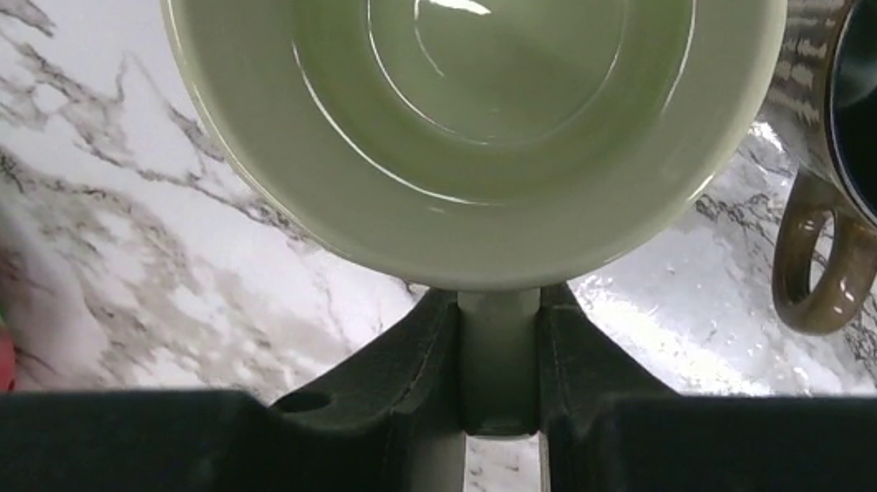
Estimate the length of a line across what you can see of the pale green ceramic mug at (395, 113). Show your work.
True span: about 8.3 cm
Edge pixels: (201, 113), (755, 113)
Span in the image = 755 - 201 = 554 px
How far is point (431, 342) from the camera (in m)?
0.097
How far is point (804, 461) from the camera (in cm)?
3.2
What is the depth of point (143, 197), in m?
0.208
